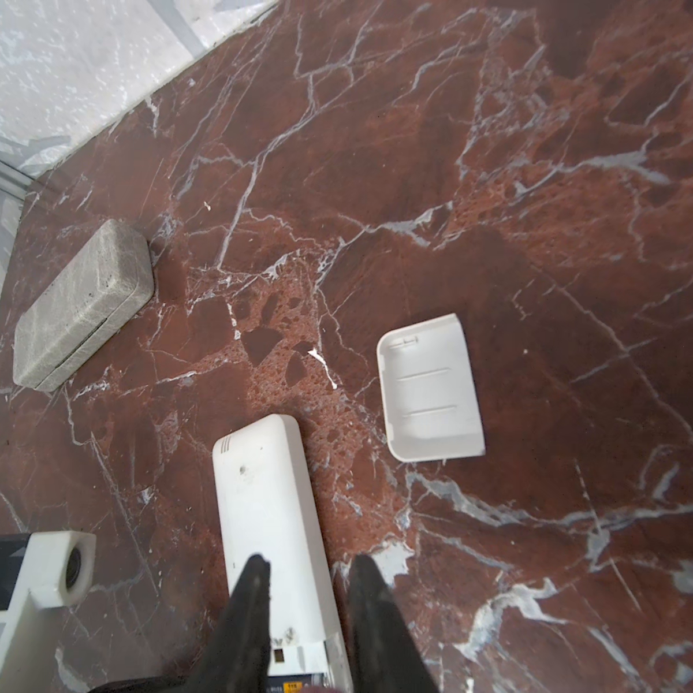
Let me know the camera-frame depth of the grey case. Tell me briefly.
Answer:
Roughly 0.304 m from the viewpoint.
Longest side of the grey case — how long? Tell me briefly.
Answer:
My estimate is 0.168 m.
